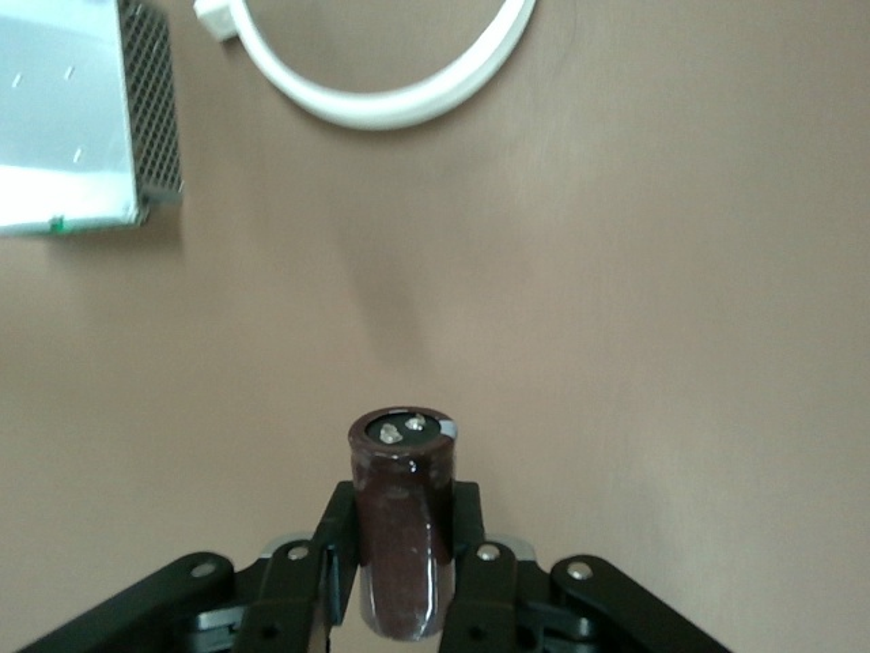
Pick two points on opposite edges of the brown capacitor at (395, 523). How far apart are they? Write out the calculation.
Real size ~ 2.5 cm
Endpoints: (359, 523), (450, 523)
Apparent size = 450 - 359 = 91 px
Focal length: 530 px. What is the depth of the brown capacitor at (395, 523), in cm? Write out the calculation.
Depth = focal length * real size / apparent size = 530 * 2.5 / 91 = 14.6 cm
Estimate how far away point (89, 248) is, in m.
0.32
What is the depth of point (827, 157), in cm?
24.3
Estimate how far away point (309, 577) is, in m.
0.11
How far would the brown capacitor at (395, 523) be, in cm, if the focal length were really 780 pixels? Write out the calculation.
Depth = focal length * real size / apparent size = 780 * 2.5 / 91 = 21.4 cm
